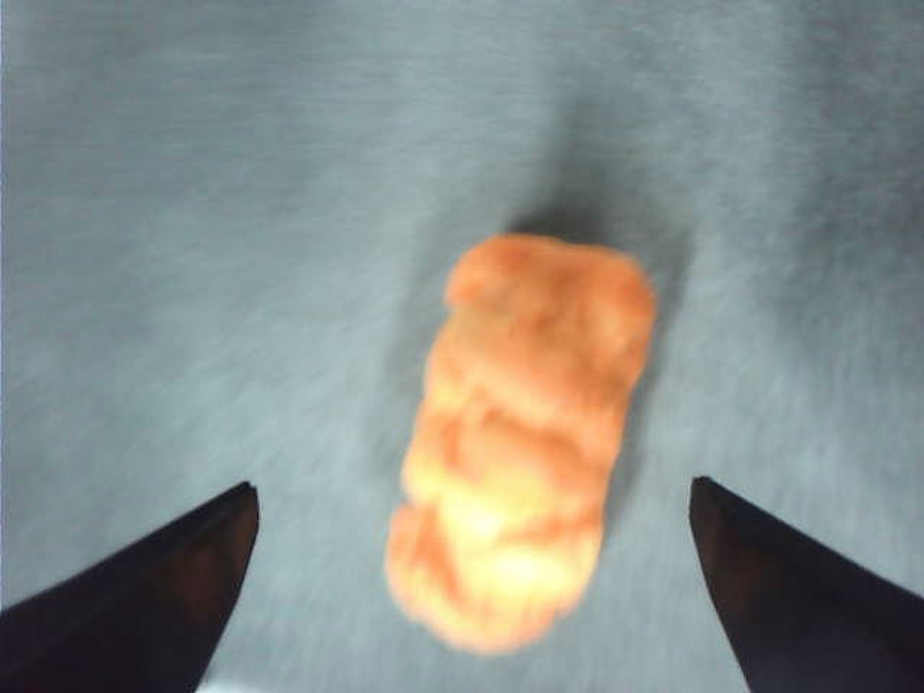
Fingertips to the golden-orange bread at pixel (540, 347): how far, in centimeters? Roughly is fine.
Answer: 5 centimeters
